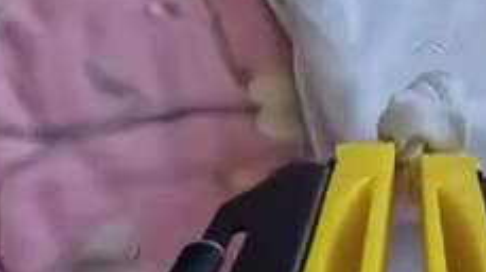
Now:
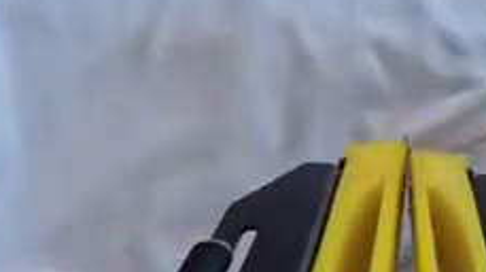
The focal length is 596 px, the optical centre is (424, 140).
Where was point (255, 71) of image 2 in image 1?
out of view
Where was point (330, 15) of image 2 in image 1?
out of view
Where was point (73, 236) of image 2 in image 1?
out of view
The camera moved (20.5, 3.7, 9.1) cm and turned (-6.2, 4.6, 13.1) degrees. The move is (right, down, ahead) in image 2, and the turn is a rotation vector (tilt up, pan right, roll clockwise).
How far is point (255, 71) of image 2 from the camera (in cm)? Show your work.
In image 1: out of view, so can't triangulate
Depth by eye ≈ 27.7 cm
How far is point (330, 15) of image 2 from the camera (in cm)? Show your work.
In image 1: out of view, so can't triangulate
Depth by eye ≈ 30.5 cm
